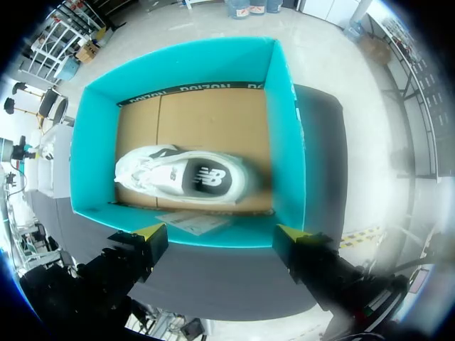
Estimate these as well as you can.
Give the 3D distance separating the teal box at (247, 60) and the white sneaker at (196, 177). ~22.6cm.
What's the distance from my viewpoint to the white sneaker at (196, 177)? ~25.4cm.
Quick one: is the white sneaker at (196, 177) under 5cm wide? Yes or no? No.
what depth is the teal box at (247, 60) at ~20.3cm.
